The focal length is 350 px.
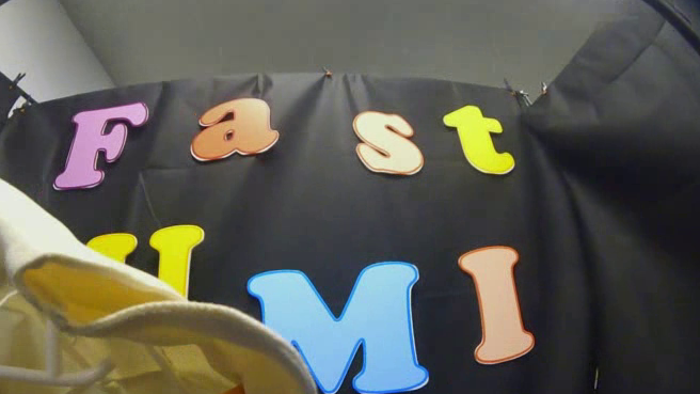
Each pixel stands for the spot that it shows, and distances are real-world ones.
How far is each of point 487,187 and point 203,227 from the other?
677 mm

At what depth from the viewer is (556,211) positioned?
762mm

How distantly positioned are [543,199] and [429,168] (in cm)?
32.8

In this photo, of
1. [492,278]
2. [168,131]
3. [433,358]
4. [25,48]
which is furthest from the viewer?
[25,48]

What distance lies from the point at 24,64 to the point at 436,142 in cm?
218.4

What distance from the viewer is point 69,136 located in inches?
29.06

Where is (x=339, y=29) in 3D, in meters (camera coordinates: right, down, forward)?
(0.003, -1.285, 2.063)

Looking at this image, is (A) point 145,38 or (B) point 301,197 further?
(A) point 145,38

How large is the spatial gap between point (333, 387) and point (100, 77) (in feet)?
8.799

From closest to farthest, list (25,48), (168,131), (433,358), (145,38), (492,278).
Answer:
(433,358)
(492,278)
(168,131)
(25,48)
(145,38)

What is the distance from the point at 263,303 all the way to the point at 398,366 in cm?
28.6

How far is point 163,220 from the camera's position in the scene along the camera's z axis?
0.648 metres

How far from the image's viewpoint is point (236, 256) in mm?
624

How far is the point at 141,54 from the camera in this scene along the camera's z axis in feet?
6.370

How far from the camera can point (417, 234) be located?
71.1 cm

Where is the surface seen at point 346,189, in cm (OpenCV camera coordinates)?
(-0.7, -1.9, 75.1)

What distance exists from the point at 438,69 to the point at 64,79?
2658 millimetres

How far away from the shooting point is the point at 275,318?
1.850 feet

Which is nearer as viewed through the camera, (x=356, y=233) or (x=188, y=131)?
(x=356, y=233)

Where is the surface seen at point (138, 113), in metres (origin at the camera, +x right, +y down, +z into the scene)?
(-0.589, -0.295, 0.821)

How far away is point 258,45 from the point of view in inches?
82.82

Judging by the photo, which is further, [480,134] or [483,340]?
[480,134]

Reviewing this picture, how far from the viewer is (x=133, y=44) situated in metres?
1.838
